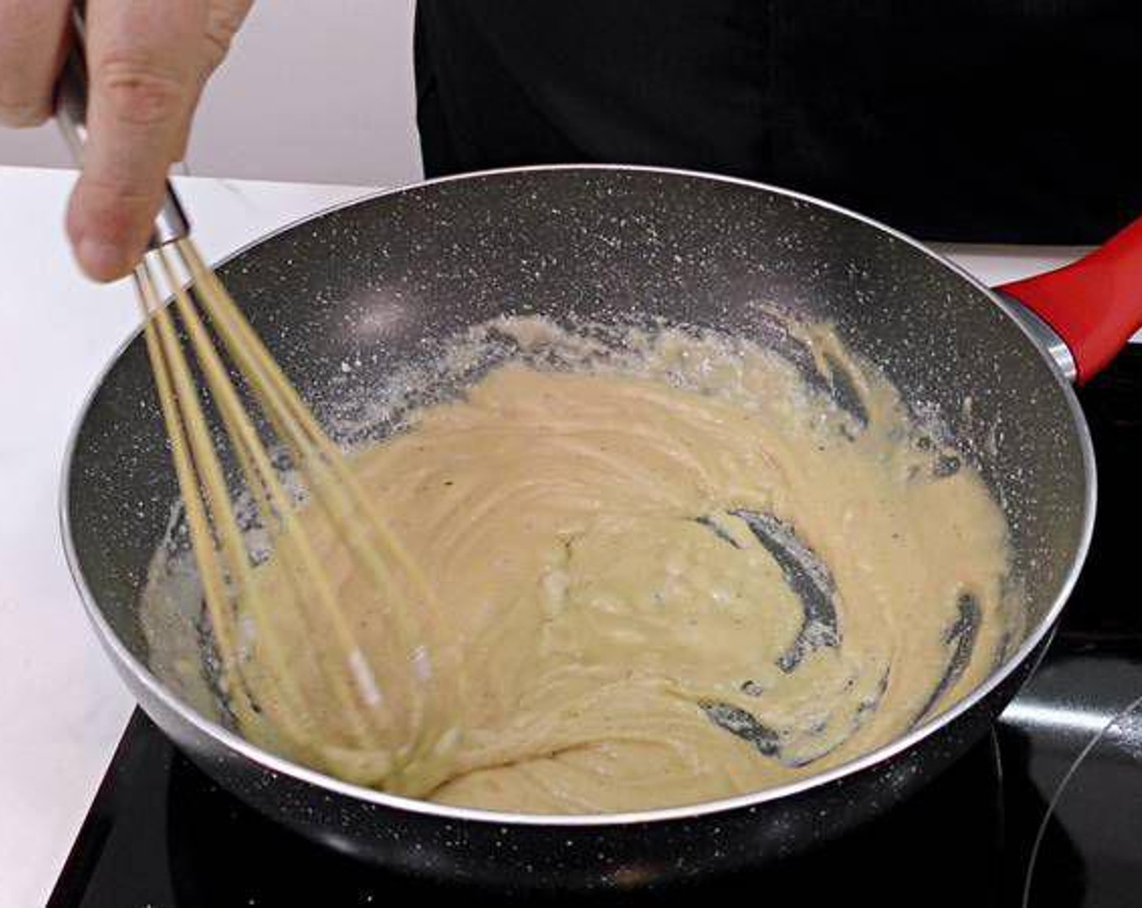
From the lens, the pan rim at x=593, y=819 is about 0.488 meters away.
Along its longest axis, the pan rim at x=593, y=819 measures 0.235 meters.
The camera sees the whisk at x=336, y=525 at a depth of 0.624 meters.
